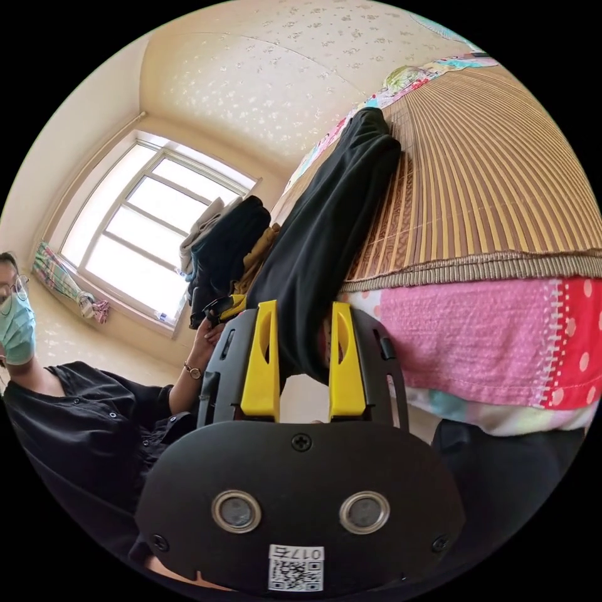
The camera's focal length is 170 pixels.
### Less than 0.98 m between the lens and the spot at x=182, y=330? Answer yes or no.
No.

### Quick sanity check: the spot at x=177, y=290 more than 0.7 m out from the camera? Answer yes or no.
Yes.

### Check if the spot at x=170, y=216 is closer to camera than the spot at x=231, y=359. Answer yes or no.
No.

